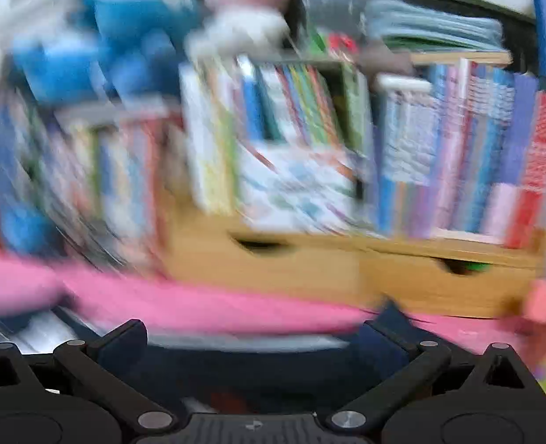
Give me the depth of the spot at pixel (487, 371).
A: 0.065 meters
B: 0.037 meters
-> A
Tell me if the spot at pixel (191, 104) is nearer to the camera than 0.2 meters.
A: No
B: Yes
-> A
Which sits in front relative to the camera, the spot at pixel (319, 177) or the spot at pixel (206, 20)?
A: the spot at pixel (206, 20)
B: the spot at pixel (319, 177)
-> B
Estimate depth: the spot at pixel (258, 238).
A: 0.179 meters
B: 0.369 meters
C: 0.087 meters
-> B
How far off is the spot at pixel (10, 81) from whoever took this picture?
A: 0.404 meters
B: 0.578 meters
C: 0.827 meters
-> A
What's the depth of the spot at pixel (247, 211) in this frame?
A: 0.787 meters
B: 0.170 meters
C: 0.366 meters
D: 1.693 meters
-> C
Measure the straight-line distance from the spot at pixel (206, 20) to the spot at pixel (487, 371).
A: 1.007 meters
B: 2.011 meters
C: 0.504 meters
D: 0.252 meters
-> C
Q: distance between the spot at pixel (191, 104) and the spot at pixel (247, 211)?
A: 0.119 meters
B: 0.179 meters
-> B
